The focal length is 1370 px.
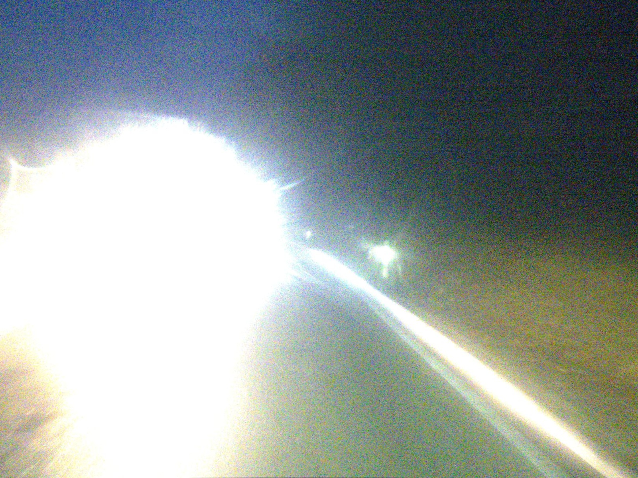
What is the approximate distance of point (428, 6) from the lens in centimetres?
3793

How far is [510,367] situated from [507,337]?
12.2 feet

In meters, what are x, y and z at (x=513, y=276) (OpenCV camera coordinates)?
(3.31, 0.64, 23.32)

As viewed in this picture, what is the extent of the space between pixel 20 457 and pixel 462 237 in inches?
1071

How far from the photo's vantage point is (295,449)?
9022mm

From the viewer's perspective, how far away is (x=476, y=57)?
4668 centimetres

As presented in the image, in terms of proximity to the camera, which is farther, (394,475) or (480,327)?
(480,327)

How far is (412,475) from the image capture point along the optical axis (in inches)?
324

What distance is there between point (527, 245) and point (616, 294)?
997cm

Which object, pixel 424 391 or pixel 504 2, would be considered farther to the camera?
pixel 504 2

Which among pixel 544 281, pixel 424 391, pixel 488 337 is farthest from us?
pixel 544 281

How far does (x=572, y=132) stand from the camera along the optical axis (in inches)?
1288

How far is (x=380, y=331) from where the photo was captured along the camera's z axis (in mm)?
18533

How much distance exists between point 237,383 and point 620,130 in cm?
1641

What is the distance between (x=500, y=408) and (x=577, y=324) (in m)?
5.20

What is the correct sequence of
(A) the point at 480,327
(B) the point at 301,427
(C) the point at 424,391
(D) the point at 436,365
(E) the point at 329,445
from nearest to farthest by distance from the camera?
(E) the point at 329,445 → (B) the point at 301,427 → (C) the point at 424,391 → (D) the point at 436,365 → (A) the point at 480,327

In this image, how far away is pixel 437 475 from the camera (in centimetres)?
829

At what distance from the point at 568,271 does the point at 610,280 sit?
2.74 m

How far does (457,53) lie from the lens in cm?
4703

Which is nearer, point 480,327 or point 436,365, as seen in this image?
point 436,365

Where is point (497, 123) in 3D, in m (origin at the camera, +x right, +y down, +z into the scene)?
(5.78, -3.71, 44.23)

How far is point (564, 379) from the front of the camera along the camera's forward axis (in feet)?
39.3

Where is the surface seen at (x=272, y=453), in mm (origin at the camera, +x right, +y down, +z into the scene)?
(-308, 1399, 8966)
